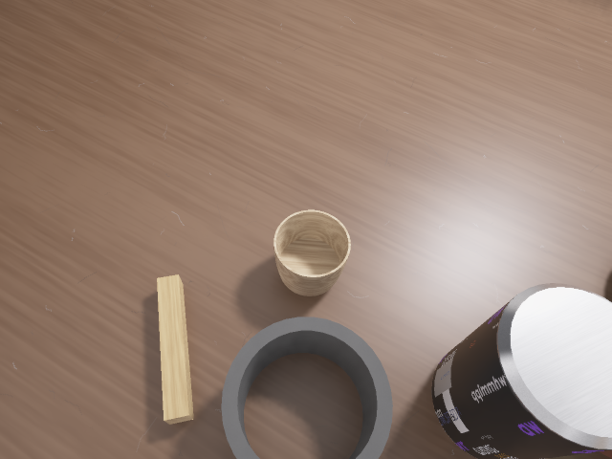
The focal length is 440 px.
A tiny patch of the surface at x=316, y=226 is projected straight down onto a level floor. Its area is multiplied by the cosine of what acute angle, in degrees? About 86 degrees.
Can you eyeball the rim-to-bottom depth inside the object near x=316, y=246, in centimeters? About 3 centimeters.
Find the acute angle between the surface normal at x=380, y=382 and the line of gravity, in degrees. About 1 degree.
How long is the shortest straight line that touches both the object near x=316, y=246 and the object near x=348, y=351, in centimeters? About 3 centimeters.
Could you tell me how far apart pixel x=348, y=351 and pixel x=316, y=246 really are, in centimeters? About 10 centimeters.
